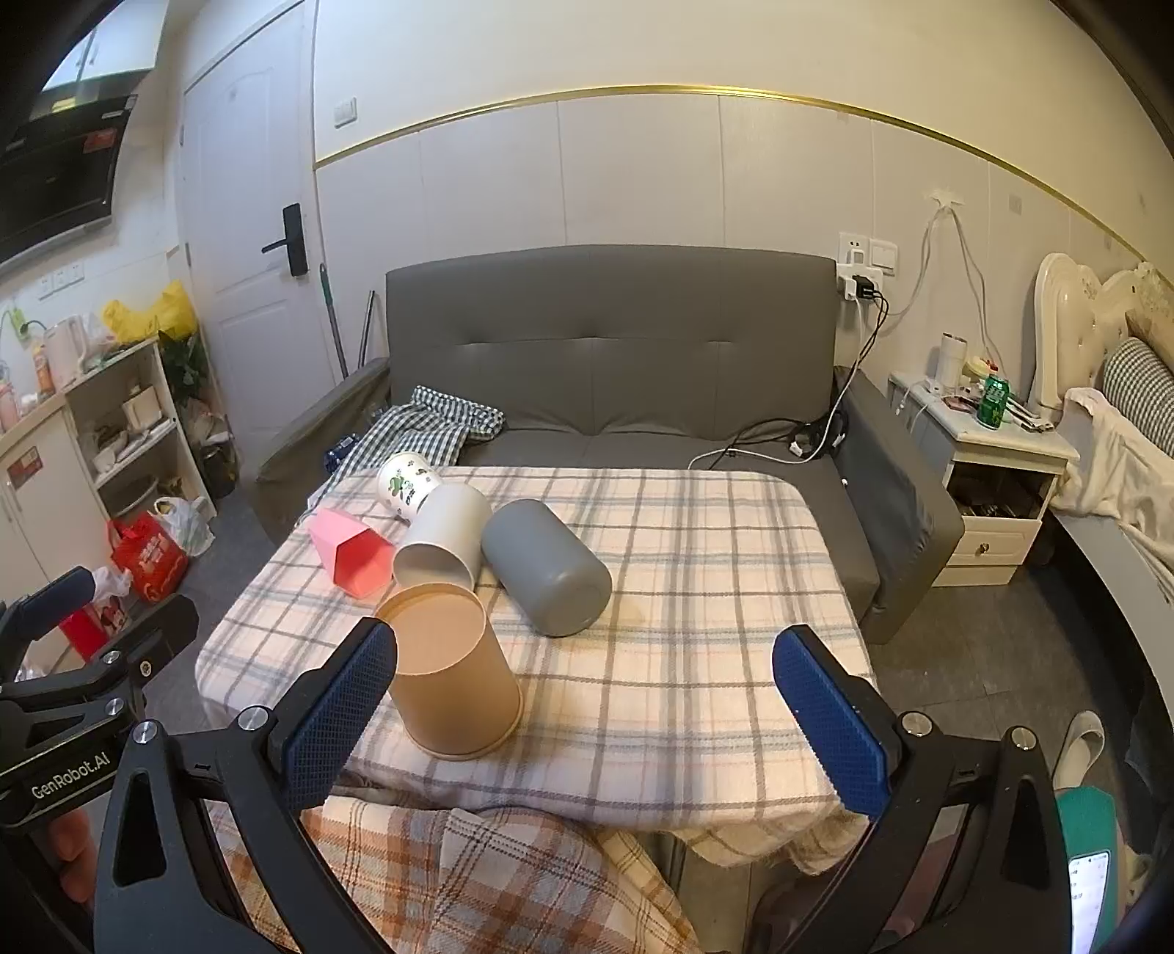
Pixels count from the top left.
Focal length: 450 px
Is the width of the grey cup seen at (556, 581) larger than 20 cm? (Y/N)

N

To sit in the horizontal centre of the image, should the printed white cup seen at (405, 481) move right or left?

right

The printed white cup seen at (405, 481) stays where it is. Does the brown paper cup seen at (454, 690) need to move up or down in the image to get there?

up

compared to the printed white cup seen at (405, 481), is the brown paper cup seen at (454, 690) closer to or farther from the camera?

closer

